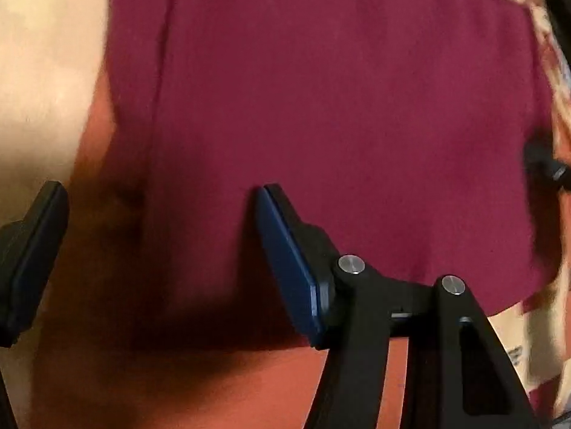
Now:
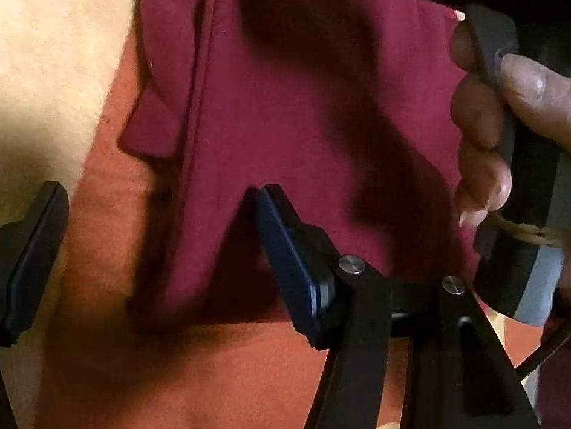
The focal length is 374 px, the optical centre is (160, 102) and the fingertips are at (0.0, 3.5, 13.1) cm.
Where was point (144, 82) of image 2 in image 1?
[120, 118]
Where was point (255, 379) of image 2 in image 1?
[258, 404]
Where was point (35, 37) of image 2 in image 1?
[5, 92]
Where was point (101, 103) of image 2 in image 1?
[76, 145]
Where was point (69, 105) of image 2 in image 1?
[43, 152]
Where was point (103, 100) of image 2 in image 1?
[77, 142]
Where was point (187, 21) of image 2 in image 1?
[151, 50]
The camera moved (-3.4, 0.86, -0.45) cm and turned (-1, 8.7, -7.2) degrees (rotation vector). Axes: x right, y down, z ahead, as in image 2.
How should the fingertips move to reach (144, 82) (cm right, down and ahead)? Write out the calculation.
Same point in image 1: (120, 118)
Lens distortion: small
With the camera's turn undone = (120, 118) rotated by (1, -8.7, 7.2) degrees = (60, 103)
Shift in x = 60 - 144 = -84 px
Pixels from centre = 60 - 160 = -100 px
Depth = (focal length * move right - pixels from centre * move ahead) / shift = (374 * (-3.4) - (-100) * (-0.45)) / (-84) = (-1271.6 - 45) / (-84) = -1316.6 / (-84) = 15.7 cm
Right of the camera = (x - centre x) * depth / focal length = (144 - 160) * 15.7 / 374 = -0.7 cm
Down from the camera = (y - centre y) * depth / focal length = (82 - 102) * 15.7 / 374 = -0.8 cm
Offset = (right, down, depth) - fingertips = (-0.7, -0.8, 15.7) - (0.0, 3.5, 13.1) = (-0.7, -4.3, 2.6) cm
Would closing now pinch that exact spot? no
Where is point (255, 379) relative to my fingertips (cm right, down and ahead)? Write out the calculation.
Same point in image 1: (258, 404)
Lens distortion: too large to triangulate
Estimated depth ~ 11.7 cm
Right of the camera ~ 3.8 cm
Down from the camera ~ 11.1 cm
Offset = (right, down, depth) - fingertips = (3.8, 11.1, 11.7) - (0.0, 3.5, 13.1) = (3.8, 7.6, -1.4) cm
Would closing now pinch that exact spot? no
